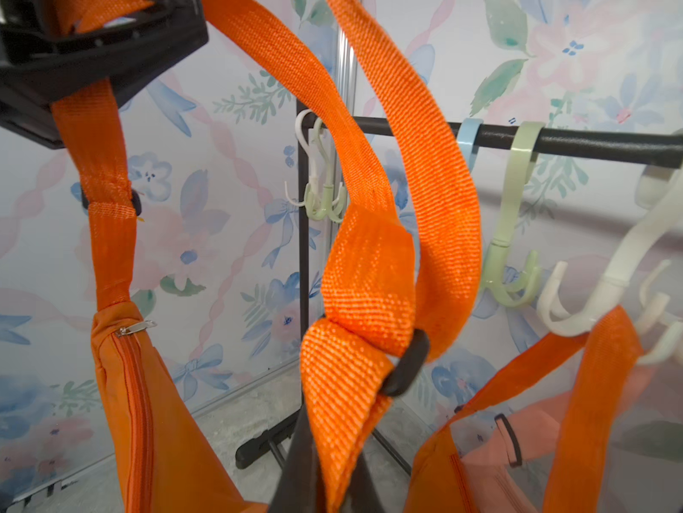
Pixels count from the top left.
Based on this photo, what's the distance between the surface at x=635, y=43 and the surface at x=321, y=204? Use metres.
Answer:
Looks like 0.390m.
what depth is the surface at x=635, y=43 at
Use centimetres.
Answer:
It's 32.8cm away.
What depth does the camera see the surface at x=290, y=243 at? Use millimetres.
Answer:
Depth: 694mm.
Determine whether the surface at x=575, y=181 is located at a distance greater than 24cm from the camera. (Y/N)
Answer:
Y.
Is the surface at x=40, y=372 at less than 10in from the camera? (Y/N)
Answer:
N.
